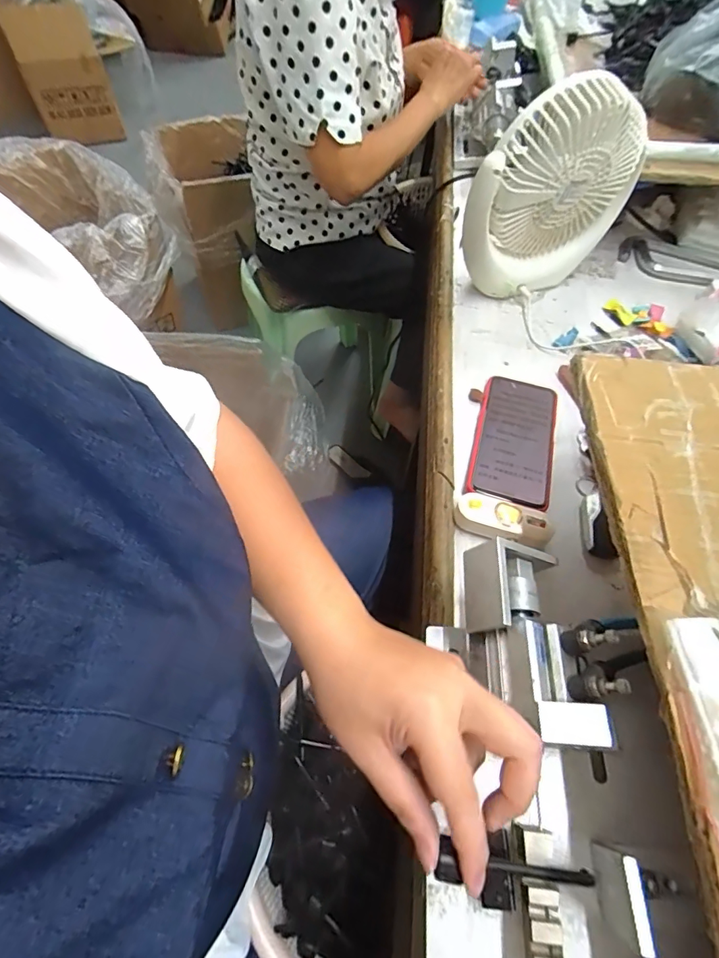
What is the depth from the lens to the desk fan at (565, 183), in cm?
52.5
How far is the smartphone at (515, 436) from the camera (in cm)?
47.3
